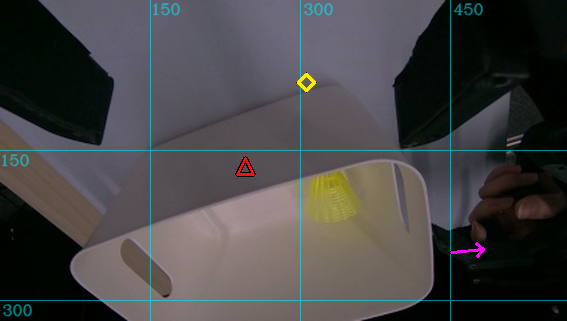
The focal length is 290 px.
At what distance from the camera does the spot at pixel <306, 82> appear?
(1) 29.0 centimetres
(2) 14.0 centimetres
(1) 29.0 centimetres
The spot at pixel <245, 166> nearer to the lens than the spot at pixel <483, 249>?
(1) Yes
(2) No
(1) Yes
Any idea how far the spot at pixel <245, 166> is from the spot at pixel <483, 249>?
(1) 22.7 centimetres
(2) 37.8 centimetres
(1) 22.7 centimetres
